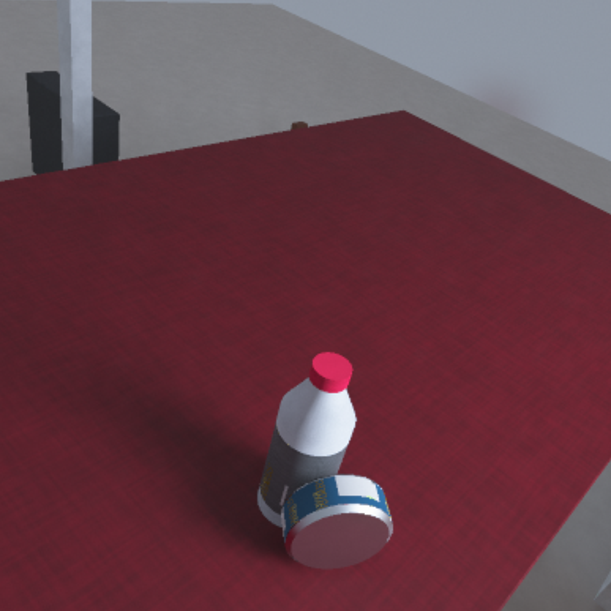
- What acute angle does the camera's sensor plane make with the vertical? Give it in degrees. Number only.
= 35
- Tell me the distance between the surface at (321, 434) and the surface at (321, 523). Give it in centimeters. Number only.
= 6.5
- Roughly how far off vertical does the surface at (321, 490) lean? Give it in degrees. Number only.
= 61
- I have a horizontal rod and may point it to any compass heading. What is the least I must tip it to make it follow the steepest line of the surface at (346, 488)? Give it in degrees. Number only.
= 3
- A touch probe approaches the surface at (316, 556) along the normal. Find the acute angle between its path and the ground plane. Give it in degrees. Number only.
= 0
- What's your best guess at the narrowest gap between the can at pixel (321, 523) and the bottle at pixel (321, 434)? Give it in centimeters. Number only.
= 0.4
